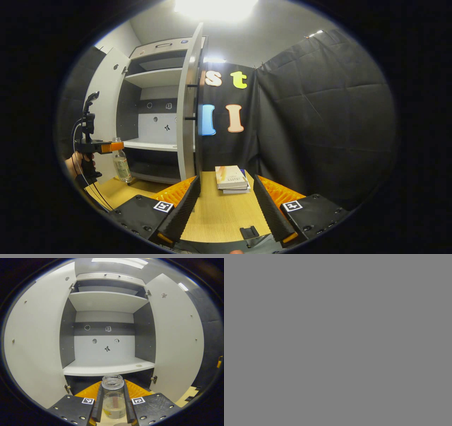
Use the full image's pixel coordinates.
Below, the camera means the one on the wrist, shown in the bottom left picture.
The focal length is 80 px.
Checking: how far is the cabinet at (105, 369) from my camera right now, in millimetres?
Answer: 331 millimetres.
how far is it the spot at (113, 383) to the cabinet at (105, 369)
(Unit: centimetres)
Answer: 23.3 centimetres.
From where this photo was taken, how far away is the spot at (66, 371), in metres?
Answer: 0.271 metres.
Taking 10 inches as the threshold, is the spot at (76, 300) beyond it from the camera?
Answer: Yes.
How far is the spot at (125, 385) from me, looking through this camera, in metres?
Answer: 0.112 metres.
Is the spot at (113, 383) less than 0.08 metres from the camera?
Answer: No.
